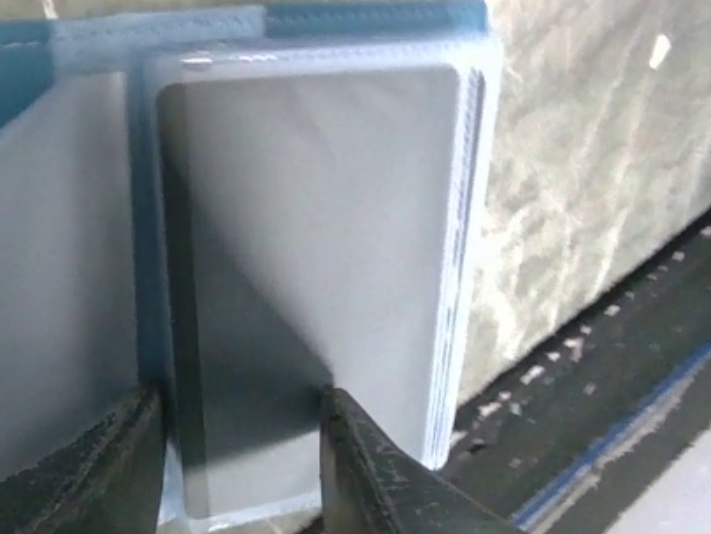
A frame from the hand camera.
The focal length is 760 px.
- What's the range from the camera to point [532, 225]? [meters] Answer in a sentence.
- Its depth is about 0.222 meters.
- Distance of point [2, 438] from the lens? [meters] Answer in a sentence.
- I'd say 0.127 meters.
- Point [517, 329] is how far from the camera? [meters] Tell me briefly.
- 0.235 meters, roughly.
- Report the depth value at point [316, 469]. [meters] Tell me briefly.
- Maybe 0.157 meters.
